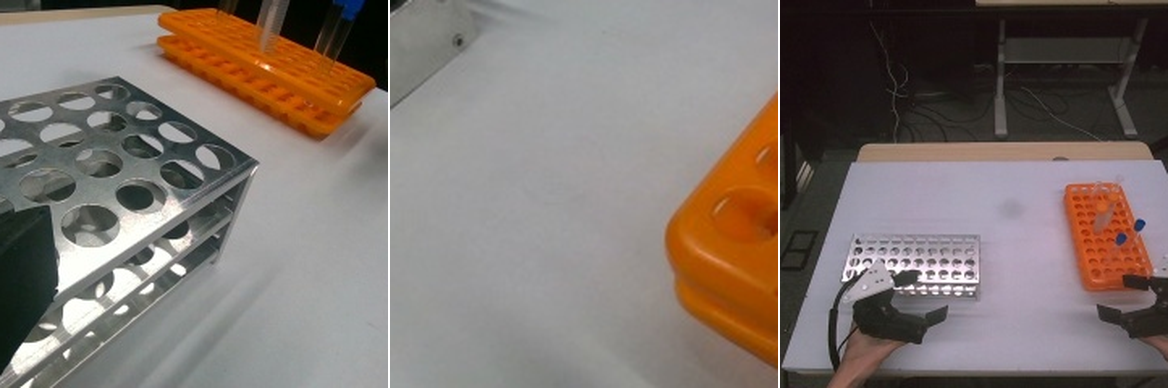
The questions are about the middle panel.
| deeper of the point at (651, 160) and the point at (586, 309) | point at (651, 160) |
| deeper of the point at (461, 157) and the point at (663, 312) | point at (461, 157) |
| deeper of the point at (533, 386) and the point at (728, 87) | point at (728, 87) |
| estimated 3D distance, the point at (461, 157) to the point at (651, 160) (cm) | 9.2 |
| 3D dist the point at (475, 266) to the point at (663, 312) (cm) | 7.7 |
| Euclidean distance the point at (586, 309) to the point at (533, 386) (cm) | 3.4 |
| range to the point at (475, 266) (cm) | 21.1 |
